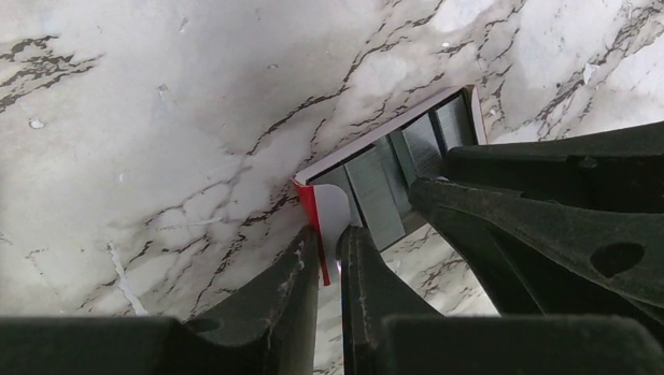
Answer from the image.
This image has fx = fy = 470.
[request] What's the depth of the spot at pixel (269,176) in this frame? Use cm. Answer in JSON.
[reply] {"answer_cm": 14.4}
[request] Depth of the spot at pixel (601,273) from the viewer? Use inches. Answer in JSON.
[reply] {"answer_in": 3.1}
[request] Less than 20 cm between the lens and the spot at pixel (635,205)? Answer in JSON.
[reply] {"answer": true}
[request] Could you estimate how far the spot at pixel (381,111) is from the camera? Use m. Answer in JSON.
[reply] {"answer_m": 0.155}
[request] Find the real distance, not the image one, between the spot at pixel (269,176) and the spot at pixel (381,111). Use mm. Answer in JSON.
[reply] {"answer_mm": 43}
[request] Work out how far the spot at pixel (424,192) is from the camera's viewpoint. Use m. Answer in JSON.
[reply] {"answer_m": 0.143}
